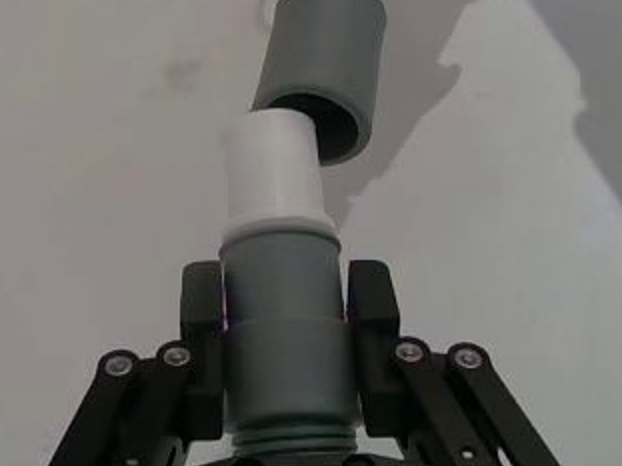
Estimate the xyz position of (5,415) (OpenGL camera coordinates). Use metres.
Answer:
(-0.122, -0.072, -0.308)

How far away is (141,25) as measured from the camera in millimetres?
375

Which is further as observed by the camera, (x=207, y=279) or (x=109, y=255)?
(x=109, y=255)

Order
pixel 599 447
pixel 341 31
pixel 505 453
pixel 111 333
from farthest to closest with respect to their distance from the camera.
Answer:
pixel 111 333, pixel 599 447, pixel 341 31, pixel 505 453

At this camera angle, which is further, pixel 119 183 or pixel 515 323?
pixel 119 183

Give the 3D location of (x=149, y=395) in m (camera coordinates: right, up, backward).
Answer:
(-0.031, -0.031, -0.150)

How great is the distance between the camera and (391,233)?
30.1 centimetres

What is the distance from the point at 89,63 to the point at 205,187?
10.0 centimetres

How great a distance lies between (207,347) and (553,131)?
19.4 cm

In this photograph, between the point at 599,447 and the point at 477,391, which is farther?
the point at 599,447

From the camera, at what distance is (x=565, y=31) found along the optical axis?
0.321 meters

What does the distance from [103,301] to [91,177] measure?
0.061 metres

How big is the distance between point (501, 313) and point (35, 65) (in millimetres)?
253

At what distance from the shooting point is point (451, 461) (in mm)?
141

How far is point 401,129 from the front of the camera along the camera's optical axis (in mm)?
319

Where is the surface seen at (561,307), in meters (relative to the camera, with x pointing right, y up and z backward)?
(0.085, -0.025, -0.277)

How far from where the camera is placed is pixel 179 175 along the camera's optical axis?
0.334 metres

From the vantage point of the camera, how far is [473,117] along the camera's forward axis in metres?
0.314

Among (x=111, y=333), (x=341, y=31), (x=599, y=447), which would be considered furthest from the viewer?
(x=111, y=333)

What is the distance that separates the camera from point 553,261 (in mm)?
284

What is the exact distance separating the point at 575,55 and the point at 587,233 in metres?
0.077

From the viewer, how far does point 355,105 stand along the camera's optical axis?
0.187 m

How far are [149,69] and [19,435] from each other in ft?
0.560
